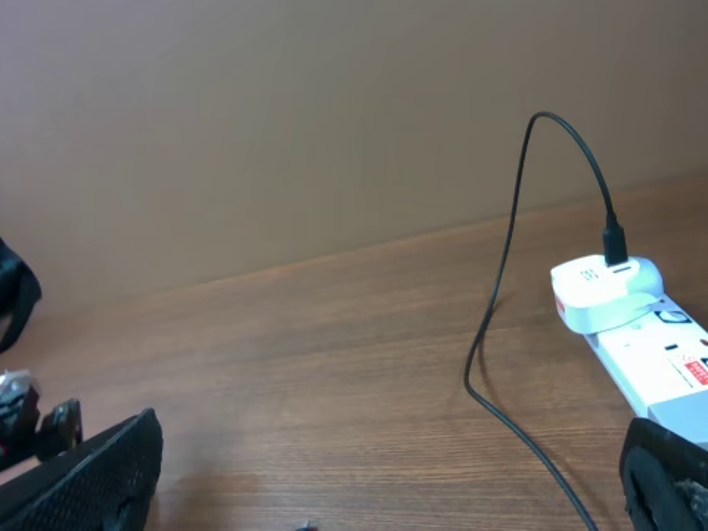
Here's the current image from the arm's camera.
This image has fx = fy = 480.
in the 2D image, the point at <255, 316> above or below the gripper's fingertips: Above.
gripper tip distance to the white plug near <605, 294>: 26.4 cm.
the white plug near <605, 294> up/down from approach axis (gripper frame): Down: 7.9 cm.
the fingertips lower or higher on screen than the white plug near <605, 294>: Lower.
